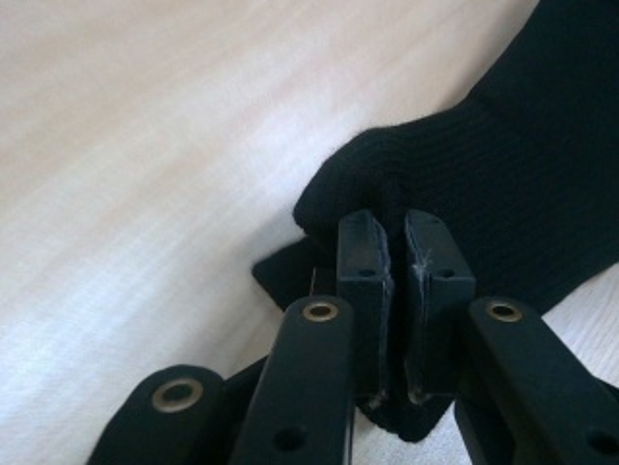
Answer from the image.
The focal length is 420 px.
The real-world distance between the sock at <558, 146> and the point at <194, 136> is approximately 14.6 cm.
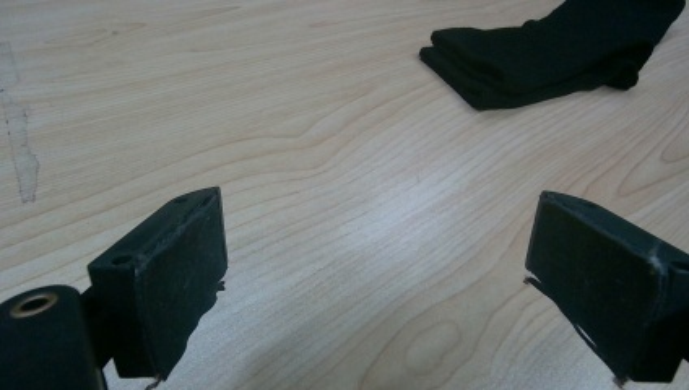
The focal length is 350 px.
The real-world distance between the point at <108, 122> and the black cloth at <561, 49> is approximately 29.5 cm.
